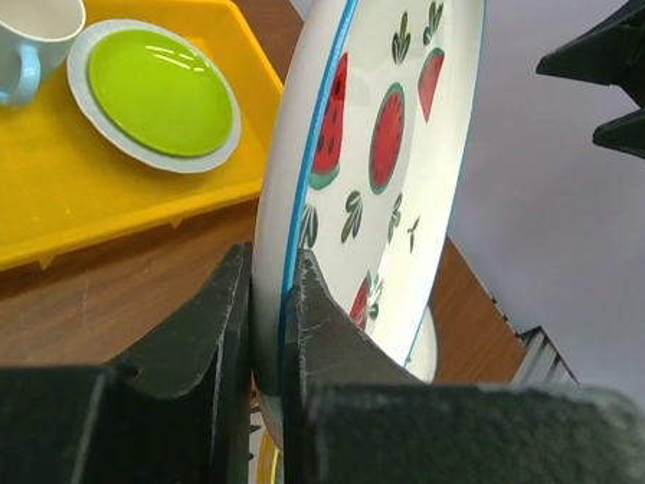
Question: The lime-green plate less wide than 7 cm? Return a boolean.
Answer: False

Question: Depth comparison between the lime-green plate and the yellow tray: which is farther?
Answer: The lime-green plate

